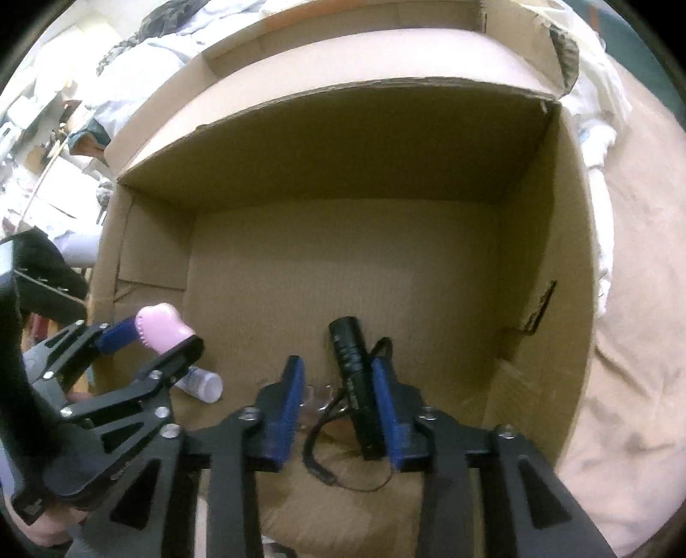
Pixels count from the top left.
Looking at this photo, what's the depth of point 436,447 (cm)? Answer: 6.1
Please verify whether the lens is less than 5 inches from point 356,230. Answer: No.
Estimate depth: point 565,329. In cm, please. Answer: 6.2
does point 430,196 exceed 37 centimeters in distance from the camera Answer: No.
